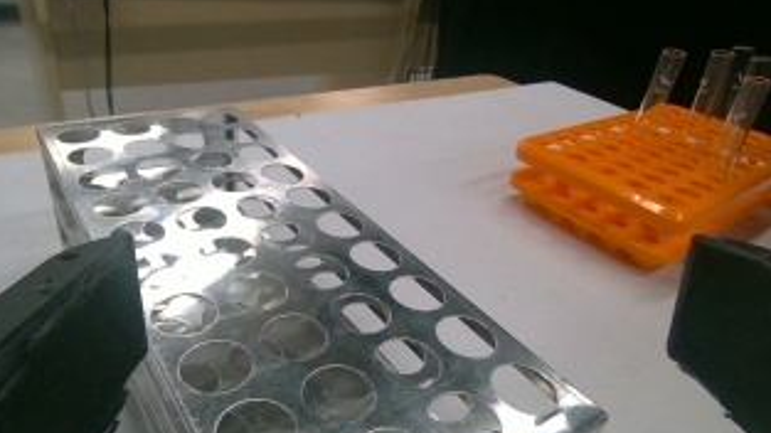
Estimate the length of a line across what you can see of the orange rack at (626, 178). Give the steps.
Real span: about 16.4 cm
Edge pixels: (521, 143), (745, 213)
Span in the image = sqrt((745 - 521)^2 + (213 - 143)^2) = 235 px
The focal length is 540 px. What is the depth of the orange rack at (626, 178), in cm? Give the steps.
Depth = focal length * real span / span in the image = 540 * 16.4 / 235 = 37.7 cm
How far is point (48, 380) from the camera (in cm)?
6.5
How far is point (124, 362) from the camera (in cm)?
8.2
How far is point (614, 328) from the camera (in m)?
0.295
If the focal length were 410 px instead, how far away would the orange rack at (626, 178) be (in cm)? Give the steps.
Depth = focal length * real span / span in the image = 410 * 16.4 / 235 = 28.6 cm
